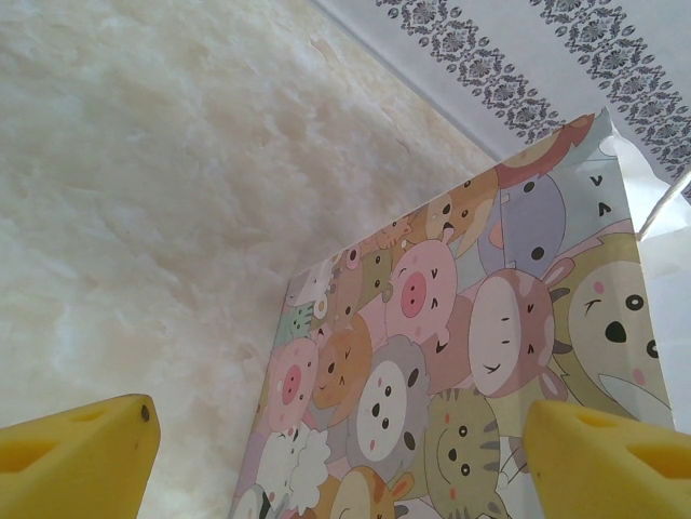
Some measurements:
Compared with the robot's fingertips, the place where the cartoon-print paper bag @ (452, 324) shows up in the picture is higher.
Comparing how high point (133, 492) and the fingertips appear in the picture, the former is lower.
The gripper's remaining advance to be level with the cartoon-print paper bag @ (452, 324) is 10 centimeters.
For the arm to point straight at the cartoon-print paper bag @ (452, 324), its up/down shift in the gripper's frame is 4 centimeters down.
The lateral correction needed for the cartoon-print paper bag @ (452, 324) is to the right.
